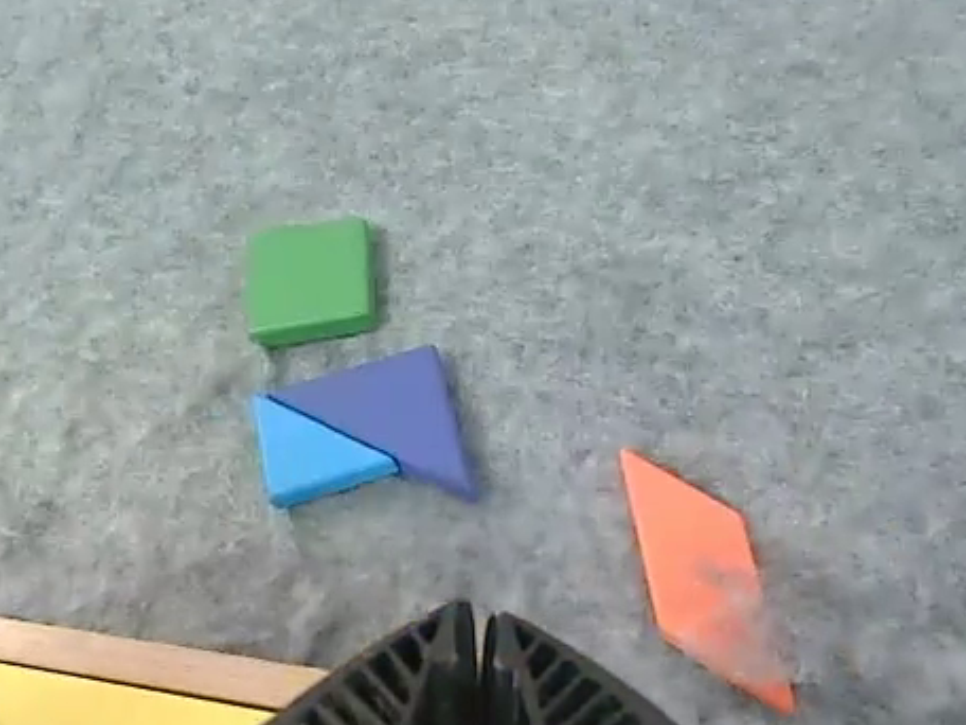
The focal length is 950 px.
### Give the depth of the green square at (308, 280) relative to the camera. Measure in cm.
27.8 cm.

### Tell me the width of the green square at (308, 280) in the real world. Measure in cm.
4.0 cm.

